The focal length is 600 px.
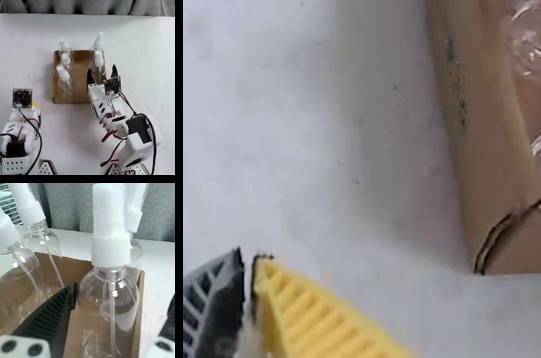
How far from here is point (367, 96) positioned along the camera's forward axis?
0.198 m

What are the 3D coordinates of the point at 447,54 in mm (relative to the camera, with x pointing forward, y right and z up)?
(187, 26, 38)

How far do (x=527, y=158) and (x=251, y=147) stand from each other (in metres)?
0.087

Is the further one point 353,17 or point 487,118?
point 353,17

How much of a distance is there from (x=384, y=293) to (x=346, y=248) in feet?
0.055

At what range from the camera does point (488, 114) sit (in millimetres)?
154

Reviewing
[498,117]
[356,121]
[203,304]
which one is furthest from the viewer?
[356,121]

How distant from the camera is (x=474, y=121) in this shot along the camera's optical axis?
0.541 feet

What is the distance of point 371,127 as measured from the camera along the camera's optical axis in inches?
7.60

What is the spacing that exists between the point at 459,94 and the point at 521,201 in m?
0.050

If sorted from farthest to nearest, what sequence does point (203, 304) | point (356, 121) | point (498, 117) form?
point (356, 121) > point (498, 117) > point (203, 304)

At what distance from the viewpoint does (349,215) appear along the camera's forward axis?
18.0 centimetres

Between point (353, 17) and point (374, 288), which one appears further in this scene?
point (353, 17)

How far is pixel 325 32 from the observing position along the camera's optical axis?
209 mm

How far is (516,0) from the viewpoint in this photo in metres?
0.212

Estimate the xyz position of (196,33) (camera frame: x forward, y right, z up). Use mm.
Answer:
(207, -59, 52)

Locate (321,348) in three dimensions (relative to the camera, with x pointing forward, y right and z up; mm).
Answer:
(107, -7, -30)

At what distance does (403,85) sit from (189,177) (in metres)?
0.076

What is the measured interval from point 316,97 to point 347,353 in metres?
0.109

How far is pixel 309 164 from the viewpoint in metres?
0.187

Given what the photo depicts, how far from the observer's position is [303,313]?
117 mm

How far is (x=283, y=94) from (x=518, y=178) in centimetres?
8.9
